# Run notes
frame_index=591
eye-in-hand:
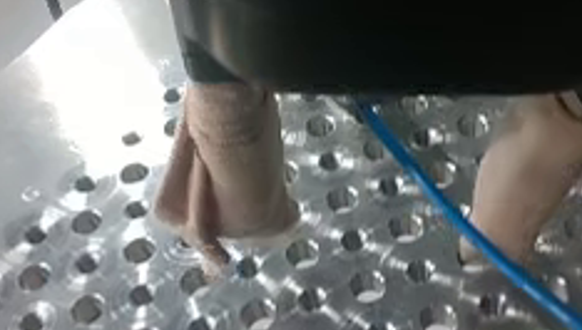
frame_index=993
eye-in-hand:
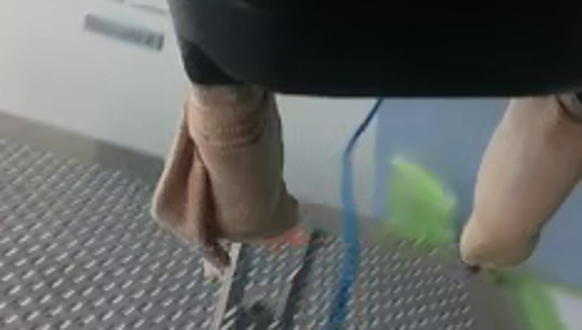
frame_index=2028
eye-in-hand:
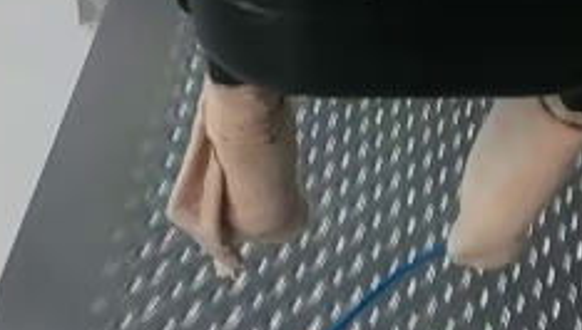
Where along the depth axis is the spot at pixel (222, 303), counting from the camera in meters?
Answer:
Around 0.381 m.
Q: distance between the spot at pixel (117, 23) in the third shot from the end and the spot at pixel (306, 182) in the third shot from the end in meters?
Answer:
I'd say 0.104 m.
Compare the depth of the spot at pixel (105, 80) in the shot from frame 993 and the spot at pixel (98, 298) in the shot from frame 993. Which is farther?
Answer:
That's the spot at pixel (105, 80) in the shot from frame 993.
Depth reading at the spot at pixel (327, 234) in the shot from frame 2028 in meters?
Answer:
0.414 m.
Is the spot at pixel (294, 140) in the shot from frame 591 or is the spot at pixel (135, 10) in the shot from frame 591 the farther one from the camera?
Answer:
That's the spot at pixel (135, 10) in the shot from frame 591.
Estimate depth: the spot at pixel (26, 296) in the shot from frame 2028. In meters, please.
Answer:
Depth: 0.372 m.
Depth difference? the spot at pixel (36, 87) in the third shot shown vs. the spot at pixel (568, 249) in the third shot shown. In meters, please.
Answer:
Depth difference is 0.067 m.
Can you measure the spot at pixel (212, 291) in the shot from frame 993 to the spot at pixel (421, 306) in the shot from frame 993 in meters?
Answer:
Just about 0.175 m.
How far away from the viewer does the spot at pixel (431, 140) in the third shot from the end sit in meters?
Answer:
0.216 m.
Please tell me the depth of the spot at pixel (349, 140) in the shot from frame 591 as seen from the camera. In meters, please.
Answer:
Roughly 0.222 m.
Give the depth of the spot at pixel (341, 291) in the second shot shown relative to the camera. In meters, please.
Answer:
Around 0.602 m.
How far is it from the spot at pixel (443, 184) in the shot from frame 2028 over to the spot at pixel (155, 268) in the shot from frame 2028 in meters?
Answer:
They're about 0.175 m apart.
